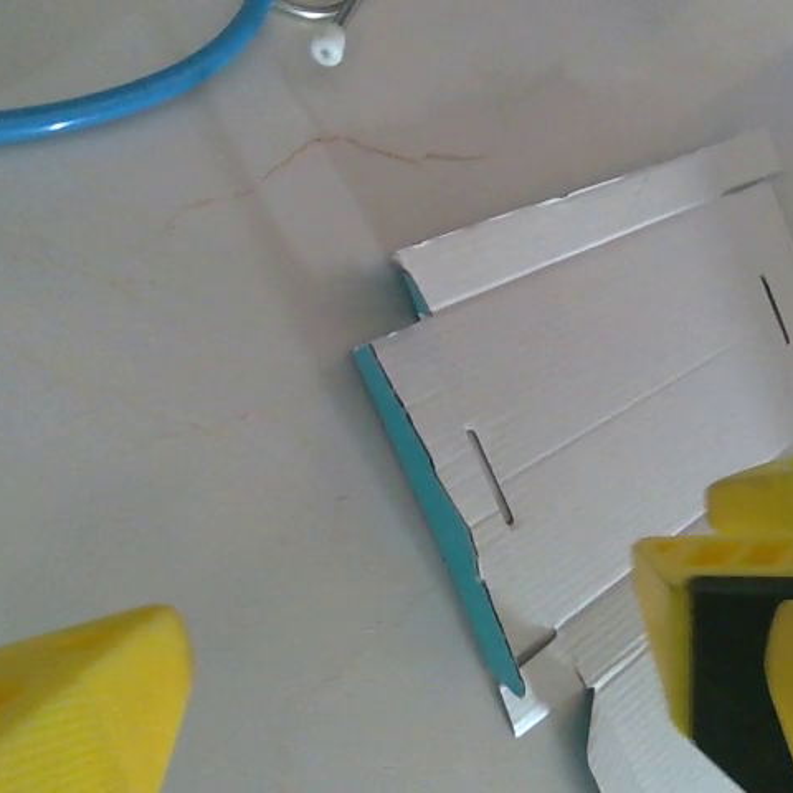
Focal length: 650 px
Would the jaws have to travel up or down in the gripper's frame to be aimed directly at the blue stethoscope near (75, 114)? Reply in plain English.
In gripper coordinates, pointing straight at the blue stethoscope near (75, 114) requires the gripper to move up.
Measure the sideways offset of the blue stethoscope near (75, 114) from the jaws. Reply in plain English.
The lateral shift required before the jaws line up with the blue stethoscope near (75, 114) is 0.119 m to the left.
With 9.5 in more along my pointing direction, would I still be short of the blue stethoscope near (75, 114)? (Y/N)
N
